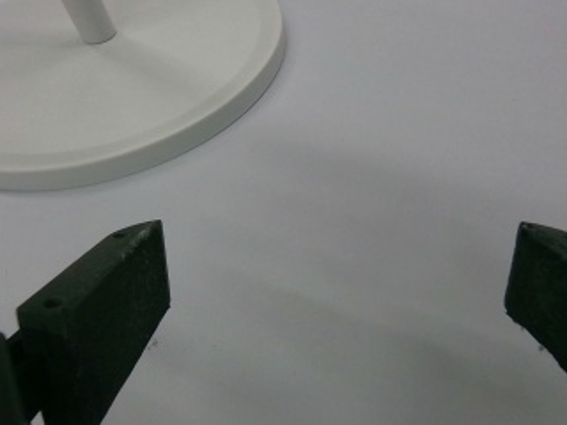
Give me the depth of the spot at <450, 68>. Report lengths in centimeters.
Looks like 19.1 cm.
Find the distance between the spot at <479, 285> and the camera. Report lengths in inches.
4.8 in, roughly.
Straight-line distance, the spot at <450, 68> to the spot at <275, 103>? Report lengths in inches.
Roughly 3.6 in in a straight line.
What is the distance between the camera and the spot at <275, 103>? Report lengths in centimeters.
That's 18.4 cm.
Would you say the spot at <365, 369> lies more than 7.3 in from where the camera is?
no
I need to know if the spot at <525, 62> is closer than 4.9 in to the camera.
no
